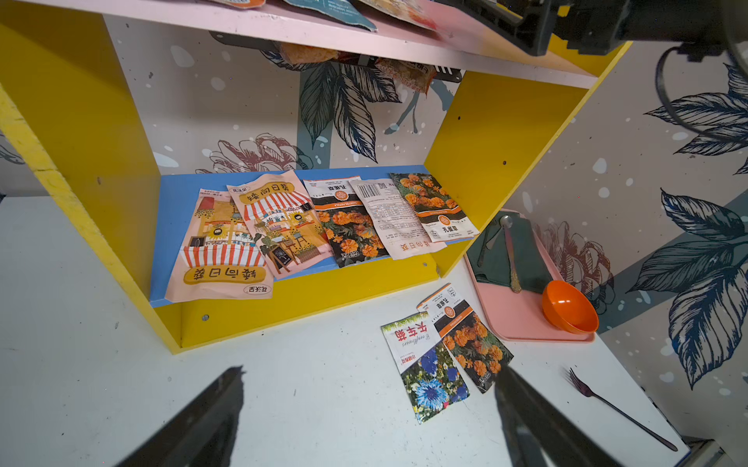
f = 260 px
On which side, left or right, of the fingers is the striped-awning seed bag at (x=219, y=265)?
left
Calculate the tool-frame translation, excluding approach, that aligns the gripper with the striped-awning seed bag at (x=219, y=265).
18.1 centimeters to the left, then 9.3 centimeters down
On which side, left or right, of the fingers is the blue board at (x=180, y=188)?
left
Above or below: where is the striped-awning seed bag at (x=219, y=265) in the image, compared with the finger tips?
above
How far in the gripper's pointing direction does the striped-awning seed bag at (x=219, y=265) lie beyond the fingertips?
~20.3 centimeters
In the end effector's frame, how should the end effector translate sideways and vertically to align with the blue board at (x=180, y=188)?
27.6 centimeters to the left, then 3.7 centimeters down
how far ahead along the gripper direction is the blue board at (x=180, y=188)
~30.5 centimeters
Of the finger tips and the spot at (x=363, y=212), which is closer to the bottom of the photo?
the finger tips
